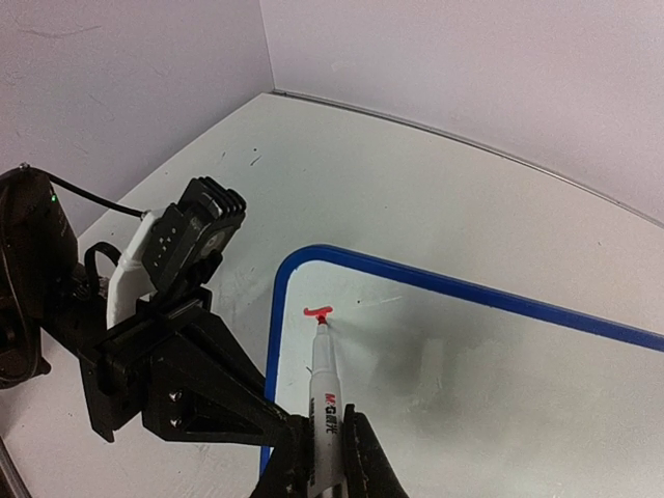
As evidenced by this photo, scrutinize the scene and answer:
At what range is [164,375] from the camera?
0.15m

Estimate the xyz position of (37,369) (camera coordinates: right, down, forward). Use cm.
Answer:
(-19.4, 8.1, 17.9)

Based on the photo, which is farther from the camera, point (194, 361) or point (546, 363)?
point (194, 361)

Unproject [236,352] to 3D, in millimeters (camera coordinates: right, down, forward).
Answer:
(-46, 53, 178)

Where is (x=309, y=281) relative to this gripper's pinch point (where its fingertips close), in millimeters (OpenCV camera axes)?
(-8, -40, 39)

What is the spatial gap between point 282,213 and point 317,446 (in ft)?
1.24

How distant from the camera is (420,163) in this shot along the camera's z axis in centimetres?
48.0

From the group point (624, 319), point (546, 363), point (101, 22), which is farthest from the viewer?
point (101, 22)

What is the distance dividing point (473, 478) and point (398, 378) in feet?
0.23

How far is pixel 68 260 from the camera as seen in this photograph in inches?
6.89

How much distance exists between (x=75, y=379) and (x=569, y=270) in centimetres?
56.5

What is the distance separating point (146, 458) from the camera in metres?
0.26

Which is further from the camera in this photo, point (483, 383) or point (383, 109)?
point (383, 109)

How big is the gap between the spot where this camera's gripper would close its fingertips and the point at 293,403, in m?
0.07

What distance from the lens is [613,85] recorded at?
1.083 feet

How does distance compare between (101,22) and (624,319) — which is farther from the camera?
(101,22)

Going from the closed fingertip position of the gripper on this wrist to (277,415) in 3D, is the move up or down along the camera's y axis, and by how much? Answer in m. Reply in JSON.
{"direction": "down", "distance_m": 0.028}

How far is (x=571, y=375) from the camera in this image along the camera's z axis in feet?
0.35

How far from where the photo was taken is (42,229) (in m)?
0.15

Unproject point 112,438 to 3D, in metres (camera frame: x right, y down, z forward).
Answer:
(-0.112, 0.099, 0.149)

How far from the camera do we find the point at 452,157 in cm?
48.5

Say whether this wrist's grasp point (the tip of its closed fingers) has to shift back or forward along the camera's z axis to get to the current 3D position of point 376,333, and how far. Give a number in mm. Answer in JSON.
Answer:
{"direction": "forward", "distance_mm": 36}

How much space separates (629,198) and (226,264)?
58.8 cm

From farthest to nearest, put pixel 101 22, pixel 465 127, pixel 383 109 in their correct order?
pixel 383 109 → pixel 465 127 → pixel 101 22

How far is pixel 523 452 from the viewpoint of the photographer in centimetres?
12.2

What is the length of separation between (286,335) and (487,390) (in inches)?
3.30

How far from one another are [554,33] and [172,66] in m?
0.58
